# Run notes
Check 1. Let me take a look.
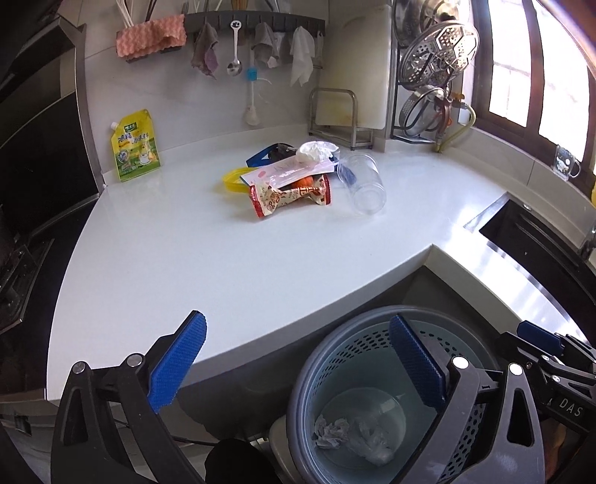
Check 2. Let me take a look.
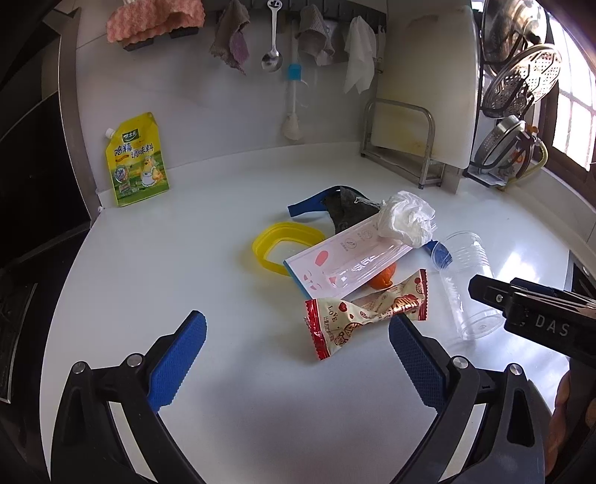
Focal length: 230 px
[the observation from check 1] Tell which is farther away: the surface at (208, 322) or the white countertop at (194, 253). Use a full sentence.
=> Of the surface at (208, 322) and the white countertop at (194, 253), the one sitting further away is the white countertop at (194, 253).
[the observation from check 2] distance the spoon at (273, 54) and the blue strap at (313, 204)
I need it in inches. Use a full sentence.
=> A straight line from the spoon at (273, 54) to the blue strap at (313, 204) would be 12.6 inches long.
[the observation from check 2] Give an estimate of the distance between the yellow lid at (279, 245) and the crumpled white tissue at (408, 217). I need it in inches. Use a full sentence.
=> The yellow lid at (279, 245) and the crumpled white tissue at (408, 217) are 5.7 inches apart.
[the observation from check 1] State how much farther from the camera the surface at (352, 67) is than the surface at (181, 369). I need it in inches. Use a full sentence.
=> Along the optical axis, the surface at (352, 67) lies beyond the surface at (181, 369) by 15.0 inches.
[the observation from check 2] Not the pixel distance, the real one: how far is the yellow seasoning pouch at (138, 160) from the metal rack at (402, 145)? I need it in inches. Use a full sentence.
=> The metal rack at (402, 145) lies at a distance from the yellow seasoning pouch at (138, 160) of about 22.1 inches.
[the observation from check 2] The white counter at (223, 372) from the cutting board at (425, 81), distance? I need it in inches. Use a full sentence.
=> The real-world distance between the white counter at (223, 372) and the cutting board at (425, 81) is approximately 22.2 inches.
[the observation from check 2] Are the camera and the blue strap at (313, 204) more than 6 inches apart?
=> Yes
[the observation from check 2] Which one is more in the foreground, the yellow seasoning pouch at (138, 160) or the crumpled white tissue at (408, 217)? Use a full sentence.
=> In the depth comparison of the yellow seasoning pouch at (138, 160) and the crumpled white tissue at (408, 217), the closer one is the crumpled white tissue.
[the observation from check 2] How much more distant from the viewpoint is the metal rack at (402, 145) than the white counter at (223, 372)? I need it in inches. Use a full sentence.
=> Behind the white counter at (223, 372), at a greater camera distance, sits the metal rack at (402, 145), by 11.0 inches.
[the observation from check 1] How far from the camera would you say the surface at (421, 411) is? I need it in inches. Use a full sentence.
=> Along the camera's viewing axis, the surface at (421, 411) is 11.7 inches out.
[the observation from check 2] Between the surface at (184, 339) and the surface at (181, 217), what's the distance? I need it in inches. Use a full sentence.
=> From the surface at (184, 339) to the surface at (181, 217) it is 11.3 inches.
